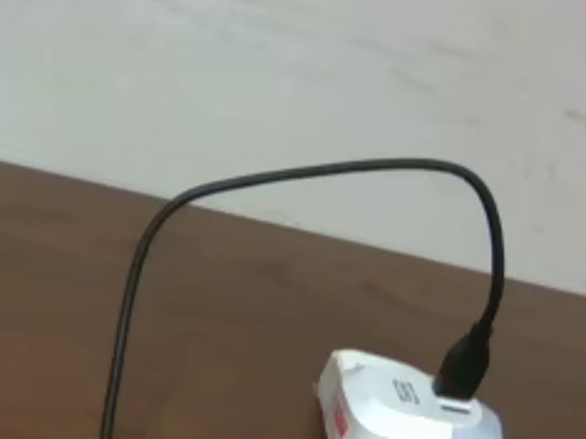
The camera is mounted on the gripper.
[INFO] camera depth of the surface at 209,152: 61.2 centimetres.
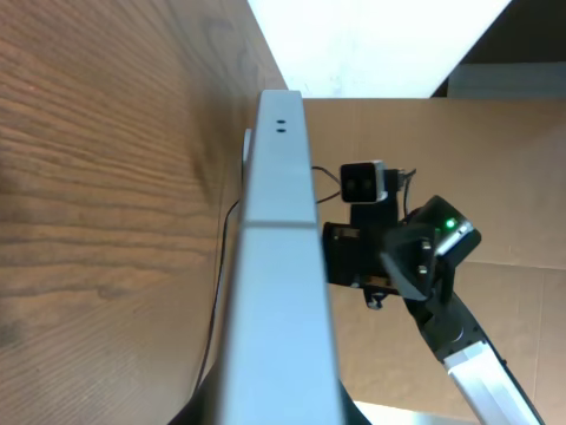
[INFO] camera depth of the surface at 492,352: 41.1 centimetres.
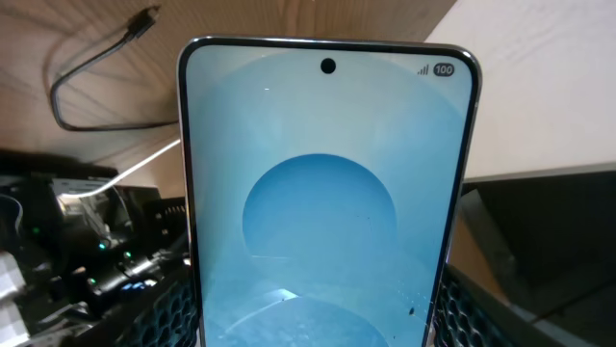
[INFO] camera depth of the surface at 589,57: 42.0 centimetres.
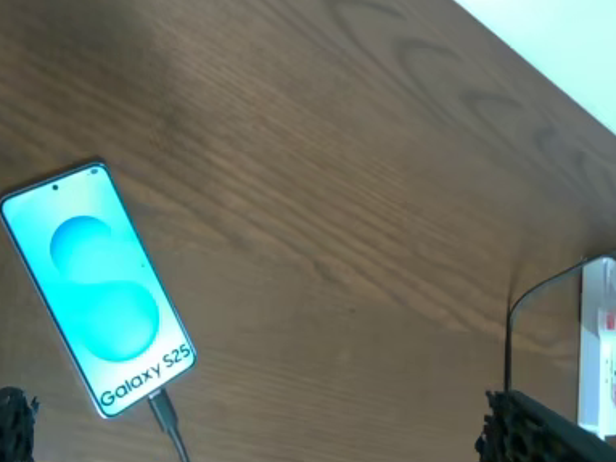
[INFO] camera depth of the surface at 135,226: 33.7 centimetres.
